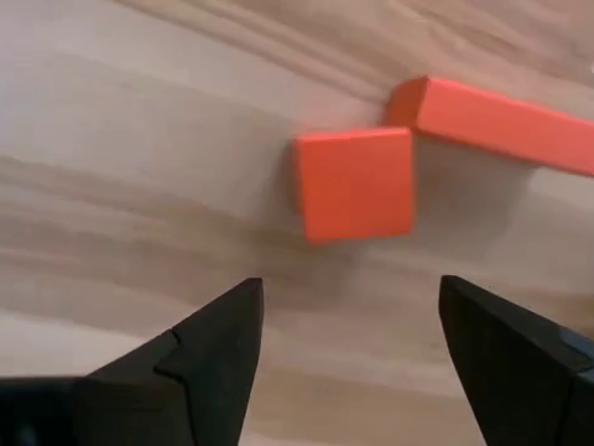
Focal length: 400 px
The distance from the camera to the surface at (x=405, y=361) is 157 mm.
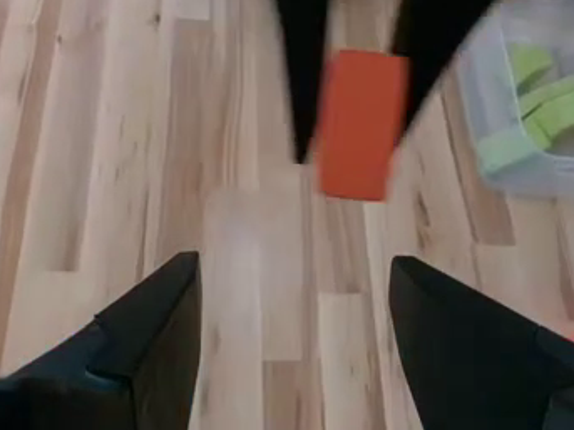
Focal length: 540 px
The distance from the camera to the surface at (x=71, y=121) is 439 mm.
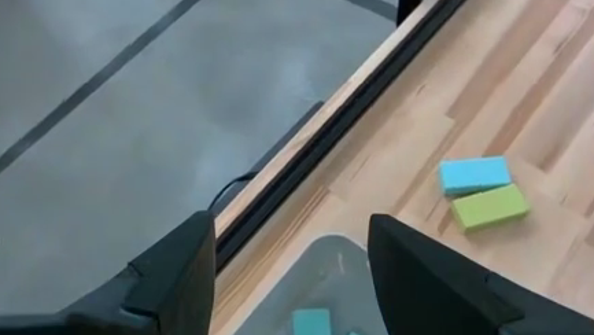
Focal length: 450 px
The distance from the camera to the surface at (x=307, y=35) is 1752 mm.
